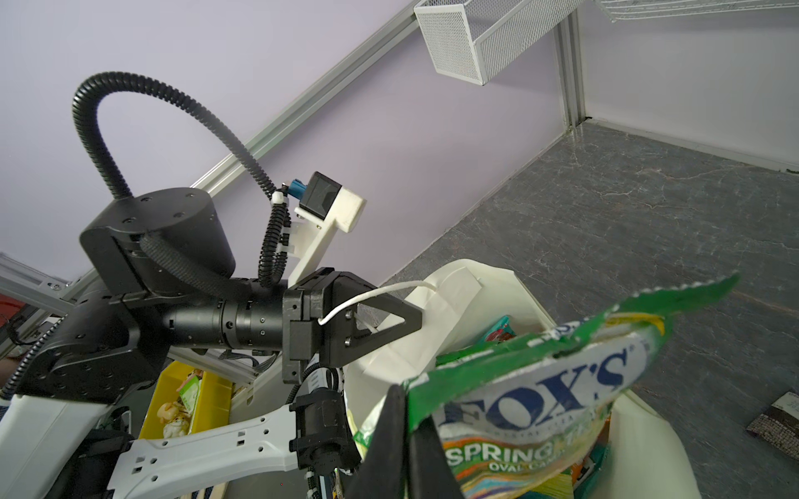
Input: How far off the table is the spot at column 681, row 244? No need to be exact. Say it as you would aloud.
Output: Zero inches.
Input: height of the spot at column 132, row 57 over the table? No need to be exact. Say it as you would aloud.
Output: Twenty-one inches.
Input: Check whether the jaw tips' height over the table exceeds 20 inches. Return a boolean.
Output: False.
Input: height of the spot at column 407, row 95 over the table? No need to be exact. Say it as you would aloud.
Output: Eleven inches.
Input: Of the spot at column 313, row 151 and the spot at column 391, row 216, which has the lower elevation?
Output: The spot at column 391, row 216.
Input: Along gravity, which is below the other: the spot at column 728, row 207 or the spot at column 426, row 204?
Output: The spot at column 728, row 207.
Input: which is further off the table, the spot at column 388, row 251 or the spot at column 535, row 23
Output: The spot at column 535, row 23.
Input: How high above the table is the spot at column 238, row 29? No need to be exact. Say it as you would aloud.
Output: Twenty inches.
